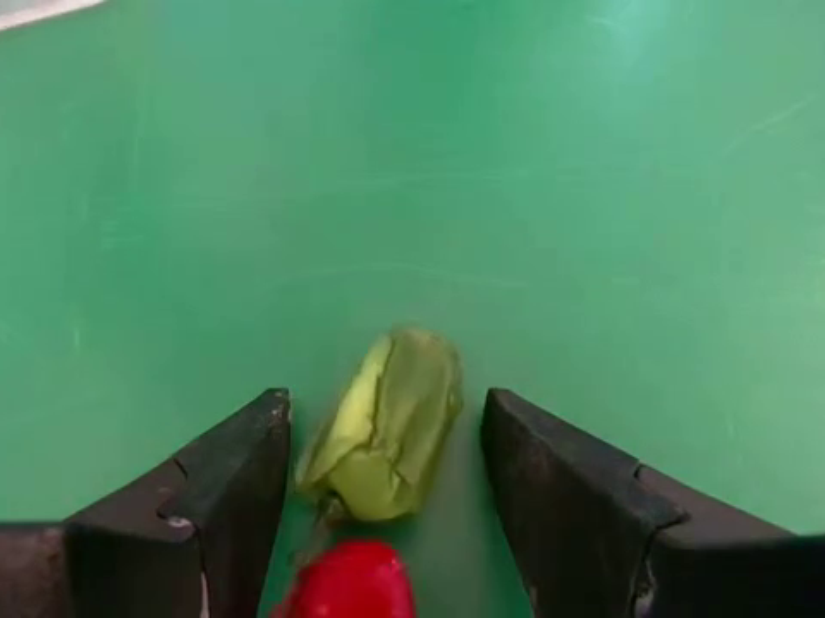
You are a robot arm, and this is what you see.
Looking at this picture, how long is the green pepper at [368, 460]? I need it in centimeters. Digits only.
4.0
